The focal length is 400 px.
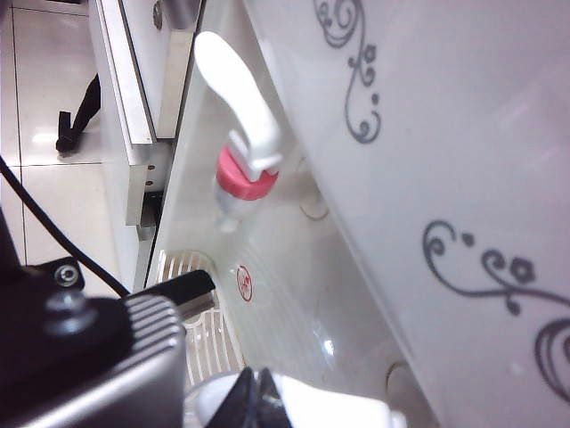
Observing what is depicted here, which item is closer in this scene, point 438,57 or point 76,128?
point 438,57

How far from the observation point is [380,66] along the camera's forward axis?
0.08 meters

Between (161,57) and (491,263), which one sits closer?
(491,263)

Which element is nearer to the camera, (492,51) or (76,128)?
(492,51)

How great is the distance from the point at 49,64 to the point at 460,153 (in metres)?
0.81

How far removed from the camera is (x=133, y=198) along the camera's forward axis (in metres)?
0.40

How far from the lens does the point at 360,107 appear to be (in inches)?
3.50

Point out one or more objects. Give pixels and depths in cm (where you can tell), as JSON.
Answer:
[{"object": "red-collared tap", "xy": [242, 183], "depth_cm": 13.7}, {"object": "drip grille", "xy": [207, 349]}, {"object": "white lever", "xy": [329, 413]}]

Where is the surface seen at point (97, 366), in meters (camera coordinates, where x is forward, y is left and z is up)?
(0.060, 0.029, -0.023)

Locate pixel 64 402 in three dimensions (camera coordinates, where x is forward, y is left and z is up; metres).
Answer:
(0.057, 0.032, -0.027)

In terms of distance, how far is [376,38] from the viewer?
8.2 centimetres

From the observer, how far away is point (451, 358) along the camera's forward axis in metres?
0.08

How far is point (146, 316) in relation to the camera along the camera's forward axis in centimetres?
6.7

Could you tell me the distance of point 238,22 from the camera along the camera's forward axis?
0.14 metres

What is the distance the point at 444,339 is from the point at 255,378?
0.04m

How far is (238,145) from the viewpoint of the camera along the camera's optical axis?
13.5cm

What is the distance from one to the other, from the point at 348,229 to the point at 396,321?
2.3cm
